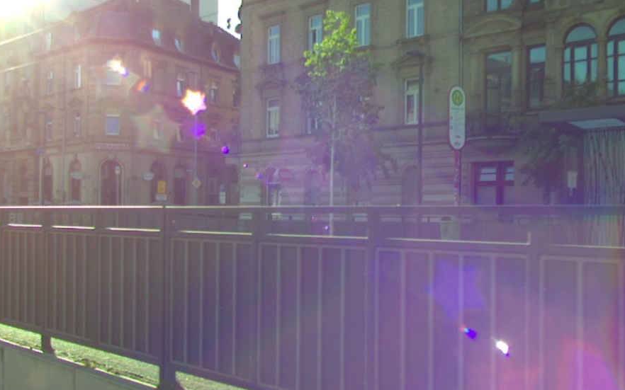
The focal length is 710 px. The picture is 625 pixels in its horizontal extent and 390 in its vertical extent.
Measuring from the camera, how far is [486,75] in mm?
29527

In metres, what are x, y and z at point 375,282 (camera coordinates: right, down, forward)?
(1.23, 1.66, 13.83)

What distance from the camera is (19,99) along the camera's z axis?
55636 millimetres

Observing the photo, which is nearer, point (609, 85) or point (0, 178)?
point (609, 85)

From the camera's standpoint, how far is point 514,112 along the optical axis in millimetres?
28255

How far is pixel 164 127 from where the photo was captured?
52.4 meters

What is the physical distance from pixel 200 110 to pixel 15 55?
16157mm

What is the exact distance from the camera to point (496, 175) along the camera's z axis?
96.1 feet

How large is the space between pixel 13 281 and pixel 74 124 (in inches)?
1921

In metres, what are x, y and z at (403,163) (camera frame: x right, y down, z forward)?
(4.08, -1.40, 31.95)

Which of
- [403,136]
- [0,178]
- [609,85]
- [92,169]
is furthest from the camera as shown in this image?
[0,178]

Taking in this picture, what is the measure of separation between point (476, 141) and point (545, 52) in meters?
4.13

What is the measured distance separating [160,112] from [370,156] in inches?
1077

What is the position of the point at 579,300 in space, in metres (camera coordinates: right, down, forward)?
(4.11, 1.59, 11.06)

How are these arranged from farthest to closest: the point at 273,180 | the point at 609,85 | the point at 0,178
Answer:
the point at 0,178 → the point at 273,180 → the point at 609,85

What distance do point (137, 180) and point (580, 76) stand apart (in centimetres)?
3279

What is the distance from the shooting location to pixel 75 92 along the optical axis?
168ft

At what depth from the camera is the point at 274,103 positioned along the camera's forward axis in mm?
38266

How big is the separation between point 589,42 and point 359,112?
1260 cm

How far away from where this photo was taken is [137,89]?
4992 centimetres

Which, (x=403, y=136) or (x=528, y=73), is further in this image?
(x=403, y=136)

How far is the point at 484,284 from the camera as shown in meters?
12.4

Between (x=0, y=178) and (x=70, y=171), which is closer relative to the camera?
(x=70, y=171)
